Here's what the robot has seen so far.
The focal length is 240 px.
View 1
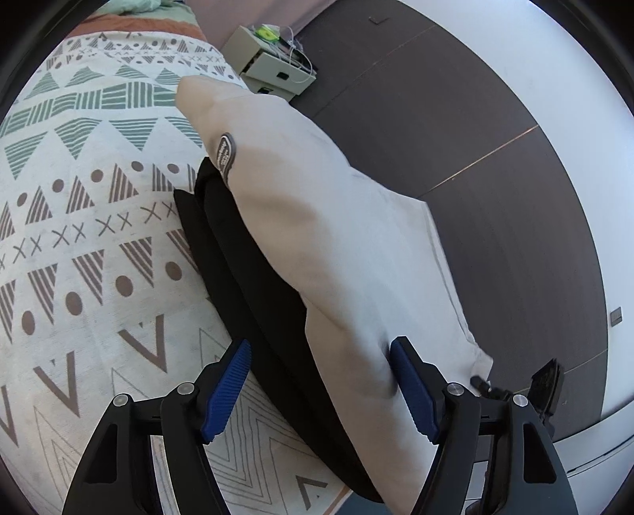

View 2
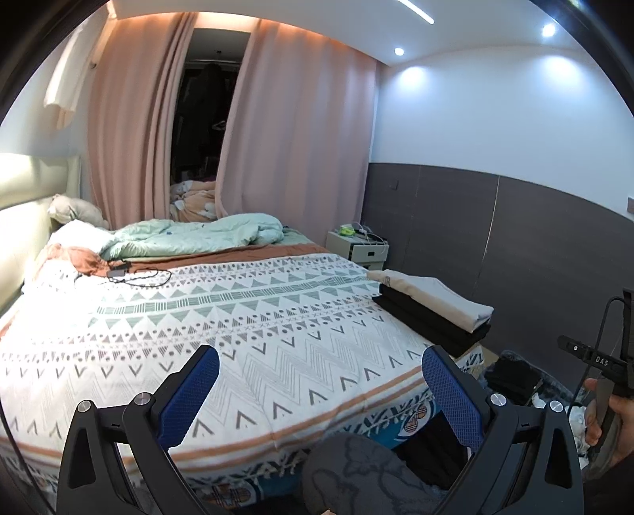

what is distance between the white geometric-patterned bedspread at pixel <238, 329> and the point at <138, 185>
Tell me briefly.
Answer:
Close to 1.564 meters.
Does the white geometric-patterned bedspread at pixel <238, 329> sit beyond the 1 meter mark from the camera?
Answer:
no
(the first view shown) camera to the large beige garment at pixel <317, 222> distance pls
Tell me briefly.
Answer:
About 0.109 meters from the camera.
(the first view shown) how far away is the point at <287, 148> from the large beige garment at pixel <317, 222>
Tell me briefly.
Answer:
~0.044 meters
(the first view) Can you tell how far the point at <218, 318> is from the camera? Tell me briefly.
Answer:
0.209 meters.
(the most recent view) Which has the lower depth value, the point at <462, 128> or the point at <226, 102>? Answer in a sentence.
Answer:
The point at <462, 128> is in front.
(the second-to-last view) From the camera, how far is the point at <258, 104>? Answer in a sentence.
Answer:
The depth is 0.113 meters.
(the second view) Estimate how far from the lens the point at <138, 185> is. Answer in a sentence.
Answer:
That's 1.371 meters.
